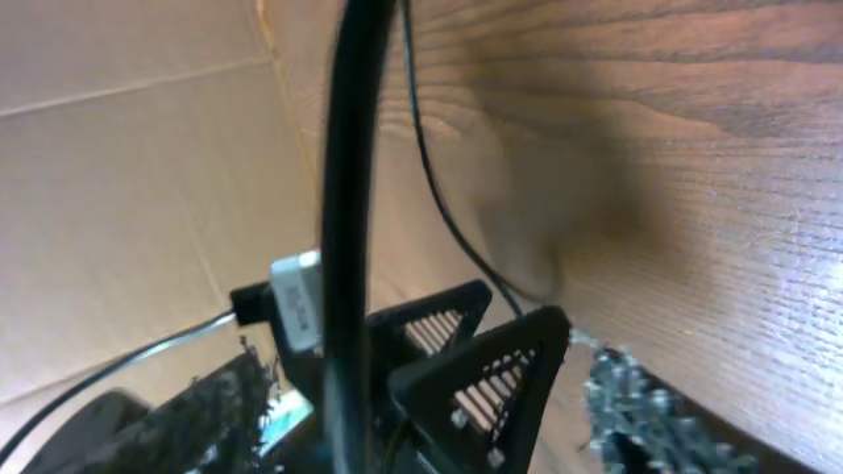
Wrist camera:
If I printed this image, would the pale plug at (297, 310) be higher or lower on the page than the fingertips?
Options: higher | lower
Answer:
higher
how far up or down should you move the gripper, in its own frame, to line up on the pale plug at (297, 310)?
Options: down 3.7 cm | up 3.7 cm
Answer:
down 3.7 cm
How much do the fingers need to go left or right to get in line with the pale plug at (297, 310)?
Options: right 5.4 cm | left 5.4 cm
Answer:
left 5.4 cm
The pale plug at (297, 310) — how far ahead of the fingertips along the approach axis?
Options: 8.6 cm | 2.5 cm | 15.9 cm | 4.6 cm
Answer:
8.6 cm
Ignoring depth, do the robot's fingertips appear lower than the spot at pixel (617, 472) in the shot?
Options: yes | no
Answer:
no
